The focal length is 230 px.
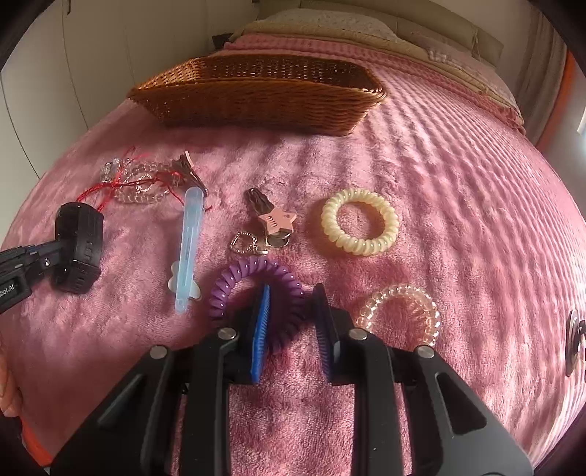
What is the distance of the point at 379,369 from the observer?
6.0 centimetres

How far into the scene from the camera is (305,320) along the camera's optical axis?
0.365 ft

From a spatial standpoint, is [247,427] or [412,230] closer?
[247,427]

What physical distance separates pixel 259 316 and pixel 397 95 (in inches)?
19.11

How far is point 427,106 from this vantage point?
35.3cm

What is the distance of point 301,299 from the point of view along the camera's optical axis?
117 mm

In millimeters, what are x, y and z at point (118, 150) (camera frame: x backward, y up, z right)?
(-201, 107, -213)

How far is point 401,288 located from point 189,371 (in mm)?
121

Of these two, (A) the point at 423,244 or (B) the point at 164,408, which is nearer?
(B) the point at 164,408

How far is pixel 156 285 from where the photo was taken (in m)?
0.12

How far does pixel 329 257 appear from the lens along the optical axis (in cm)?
13.6

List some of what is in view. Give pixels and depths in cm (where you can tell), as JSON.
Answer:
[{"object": "blanket", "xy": [457, 182], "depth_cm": 19.5}, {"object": "clear spiral tie", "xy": [403, 311]}, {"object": "small rhinestone charm", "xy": [244, 244], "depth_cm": 13.6}, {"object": "cream spiral tie", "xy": [360, 226]}, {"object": "pink star clip", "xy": [274, 219], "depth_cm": 14.2}, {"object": "pale blue hair clip", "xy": [189, 242], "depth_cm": 12.9}]

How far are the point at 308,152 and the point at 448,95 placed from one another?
77.6 cm

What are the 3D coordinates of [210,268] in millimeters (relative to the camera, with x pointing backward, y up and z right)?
(-126, -18, -48)

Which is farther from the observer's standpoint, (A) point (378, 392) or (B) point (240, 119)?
(B) point (240, 119)

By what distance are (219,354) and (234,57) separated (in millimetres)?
391

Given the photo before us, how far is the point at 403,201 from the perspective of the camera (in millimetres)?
168

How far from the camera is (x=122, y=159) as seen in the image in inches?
7.44
